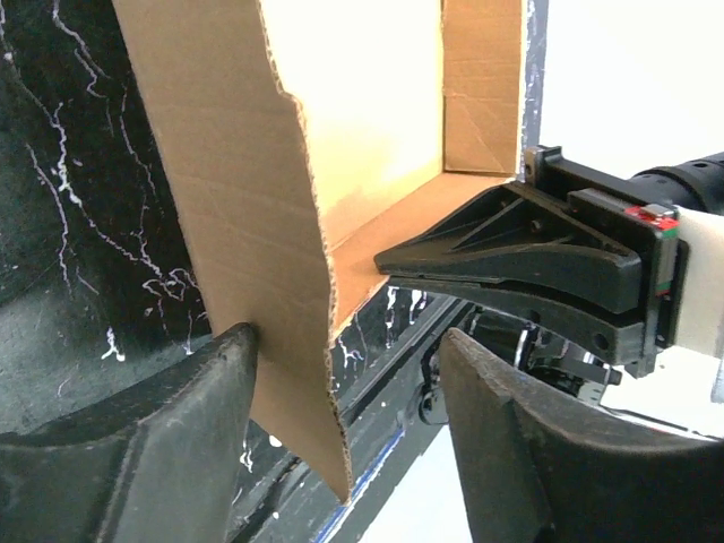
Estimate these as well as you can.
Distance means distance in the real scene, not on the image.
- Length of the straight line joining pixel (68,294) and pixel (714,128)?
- 67.7 cm
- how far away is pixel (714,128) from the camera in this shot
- 57.3 cm
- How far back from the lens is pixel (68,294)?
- 17.4 cm
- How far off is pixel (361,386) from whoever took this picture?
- 37.6 cm
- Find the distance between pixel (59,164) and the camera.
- 16.3 cm
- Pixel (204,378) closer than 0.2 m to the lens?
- yes
